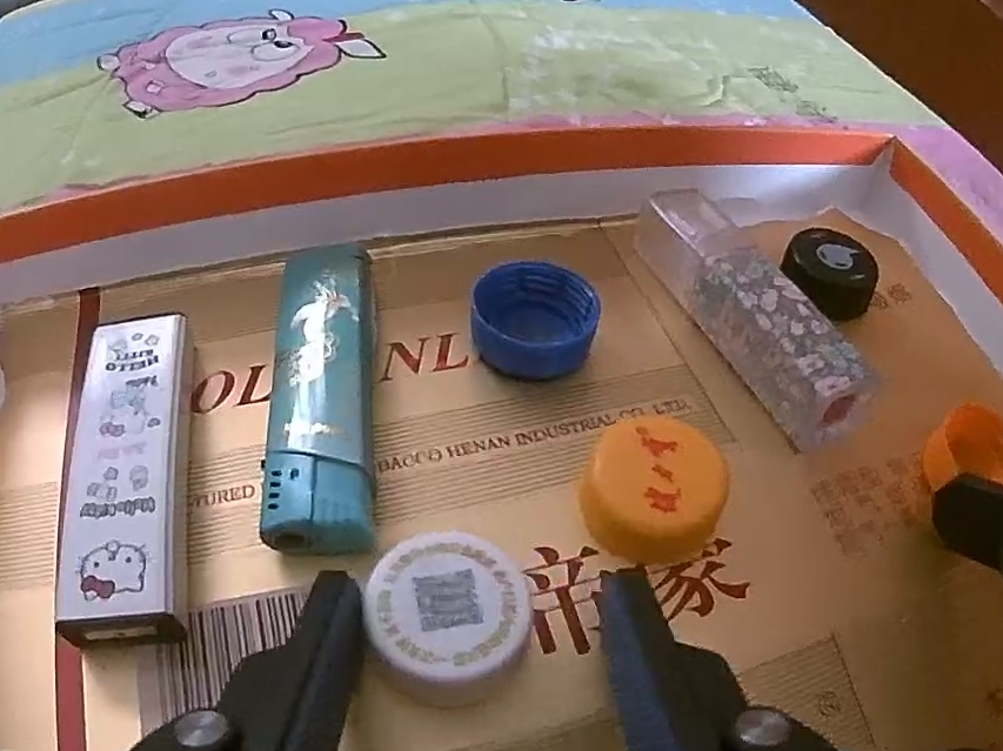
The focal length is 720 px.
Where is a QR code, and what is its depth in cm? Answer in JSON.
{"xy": [445, 597], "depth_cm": 11.8}
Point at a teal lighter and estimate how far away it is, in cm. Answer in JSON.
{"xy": [320, 464], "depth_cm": 13.4}
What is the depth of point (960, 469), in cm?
14.6
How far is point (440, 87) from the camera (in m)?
0.264
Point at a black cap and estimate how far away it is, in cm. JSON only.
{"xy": [823, 263], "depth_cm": 18.7}
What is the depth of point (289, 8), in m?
0.320
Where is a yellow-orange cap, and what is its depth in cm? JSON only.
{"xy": [654, 485], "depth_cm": 13.5}
